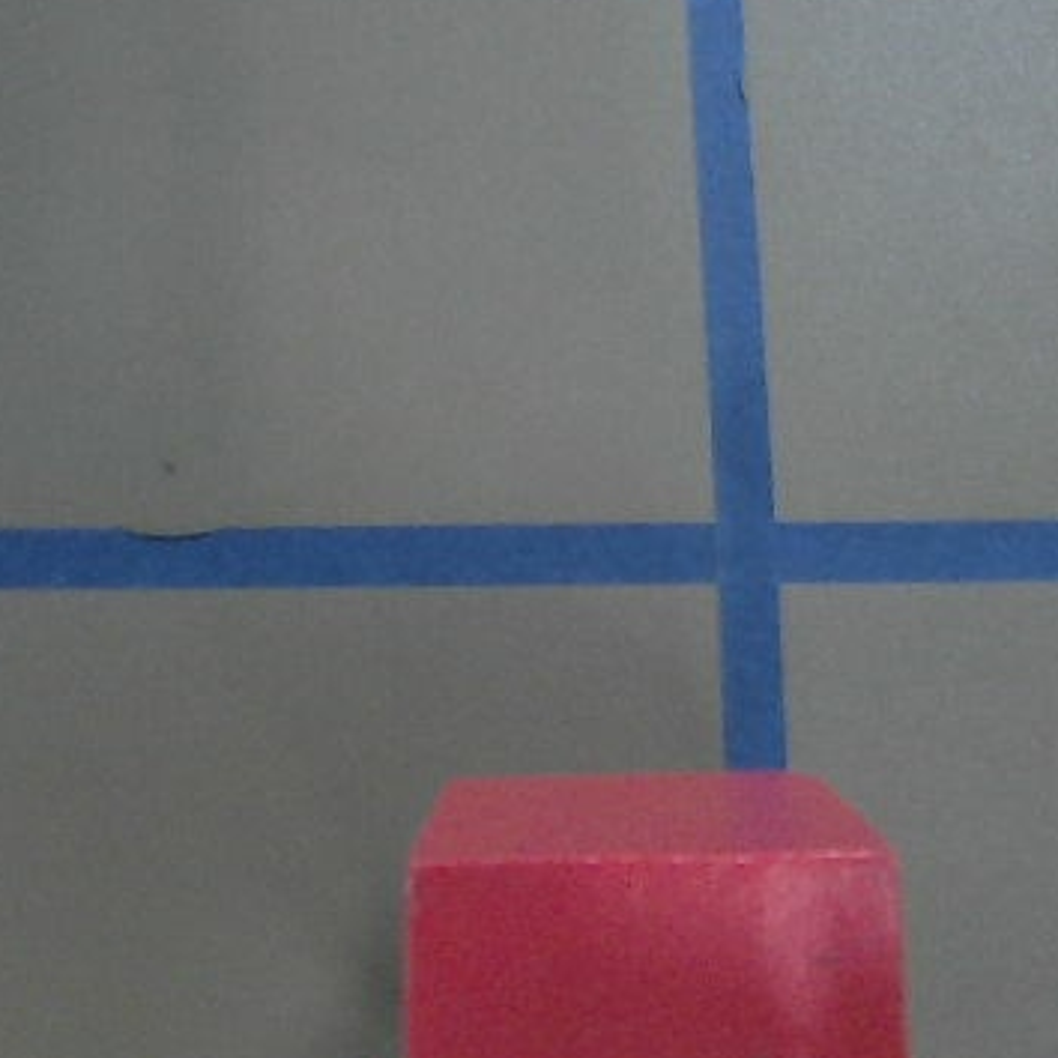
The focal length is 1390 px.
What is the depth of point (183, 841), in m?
0.221
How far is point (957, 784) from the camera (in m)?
0.220
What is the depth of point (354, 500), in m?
0.234
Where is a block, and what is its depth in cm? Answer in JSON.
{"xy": [623, 936], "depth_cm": 14.3}
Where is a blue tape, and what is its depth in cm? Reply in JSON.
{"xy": [715, 19], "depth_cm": 25.3}
